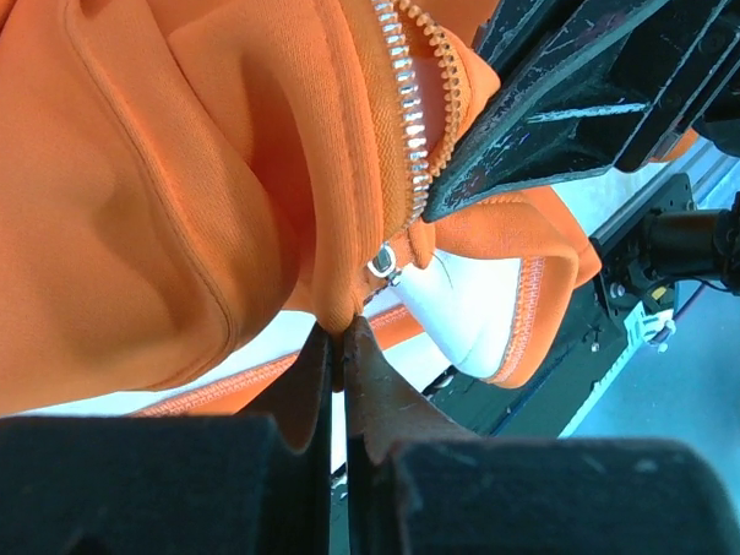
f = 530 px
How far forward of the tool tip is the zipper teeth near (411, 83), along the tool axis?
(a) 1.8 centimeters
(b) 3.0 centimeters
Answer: a
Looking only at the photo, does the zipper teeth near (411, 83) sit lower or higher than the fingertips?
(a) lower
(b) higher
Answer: b
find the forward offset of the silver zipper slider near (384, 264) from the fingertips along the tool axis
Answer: 0.5 centimeters.
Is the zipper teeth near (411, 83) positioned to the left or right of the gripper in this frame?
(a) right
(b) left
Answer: a
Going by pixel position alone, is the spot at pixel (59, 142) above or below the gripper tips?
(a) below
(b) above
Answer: b
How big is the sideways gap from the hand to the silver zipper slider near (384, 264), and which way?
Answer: Right by 1.0 centimeters.
